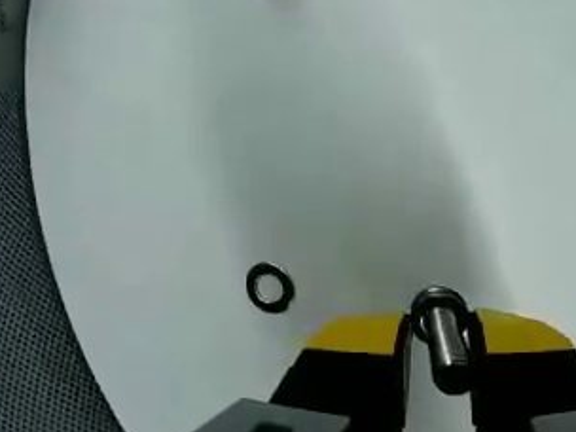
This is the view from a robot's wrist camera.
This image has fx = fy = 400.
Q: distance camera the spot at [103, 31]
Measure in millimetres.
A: The spot at [103, 31] sits about 184 millimetres away.
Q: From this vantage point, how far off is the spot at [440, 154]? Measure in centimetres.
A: Depth: 13.2 centimetres.
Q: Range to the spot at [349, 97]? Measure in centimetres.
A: Depth: 14.2 centimetres.
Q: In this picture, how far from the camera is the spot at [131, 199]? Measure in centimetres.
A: Estimated at 17.4 centimetres.
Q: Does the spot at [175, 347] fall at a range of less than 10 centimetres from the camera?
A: nope
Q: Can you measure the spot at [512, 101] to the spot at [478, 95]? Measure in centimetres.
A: It's about 1.3 centimetres.
